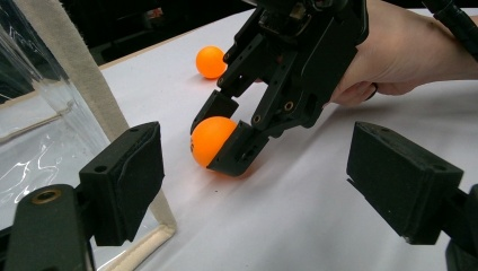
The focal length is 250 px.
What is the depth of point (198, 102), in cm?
28.5
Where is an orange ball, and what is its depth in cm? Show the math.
Pixel: (213, 131)
Opposite edges: (194, 157), (223, 117)
Span in pixels = √((223 − 194)² + (157 − 117)²) = 49 px
Actual span ≈ 3.5 cm
Depth = focal length × actual span ÷ span in pixels = 250 × 3.5 ÷ 49 = 17.9 cm
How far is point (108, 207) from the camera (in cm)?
6.8
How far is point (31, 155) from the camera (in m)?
0.24
